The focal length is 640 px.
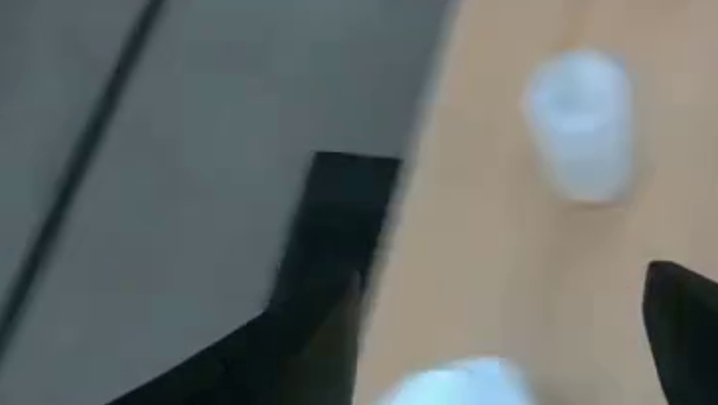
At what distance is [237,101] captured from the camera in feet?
4.965

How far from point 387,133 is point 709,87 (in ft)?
3.591

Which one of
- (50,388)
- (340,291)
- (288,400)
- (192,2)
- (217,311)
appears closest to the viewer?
(288,400)

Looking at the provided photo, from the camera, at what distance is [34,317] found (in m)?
1.501

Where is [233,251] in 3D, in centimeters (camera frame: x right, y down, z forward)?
(-25.1, 10.0, 135.7)

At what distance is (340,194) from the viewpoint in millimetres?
751

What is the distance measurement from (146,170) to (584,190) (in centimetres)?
142.6

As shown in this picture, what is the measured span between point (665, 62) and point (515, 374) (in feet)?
0.455

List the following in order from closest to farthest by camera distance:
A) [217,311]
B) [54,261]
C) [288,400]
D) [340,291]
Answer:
[288,400]
[340,291]
[217,311]
[54,261]

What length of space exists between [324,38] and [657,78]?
1.300 m

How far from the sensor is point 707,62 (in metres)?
0.239

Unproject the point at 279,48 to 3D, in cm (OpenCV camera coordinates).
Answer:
(-18.3, -36.3, 152.9)

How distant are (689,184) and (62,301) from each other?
1491 millimetres

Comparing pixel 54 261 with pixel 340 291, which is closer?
pixel 340 291

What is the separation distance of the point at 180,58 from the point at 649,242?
156.3 centimetres

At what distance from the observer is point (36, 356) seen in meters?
1.458

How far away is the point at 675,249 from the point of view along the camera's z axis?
219mm

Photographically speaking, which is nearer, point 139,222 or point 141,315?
point 141,315

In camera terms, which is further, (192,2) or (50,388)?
(192,2)

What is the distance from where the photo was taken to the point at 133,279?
1433 mm

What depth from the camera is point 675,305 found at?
0.088 meters

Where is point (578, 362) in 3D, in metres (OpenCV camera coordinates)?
(0.078, 0.057, 0.220)

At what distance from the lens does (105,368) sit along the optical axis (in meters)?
1.378
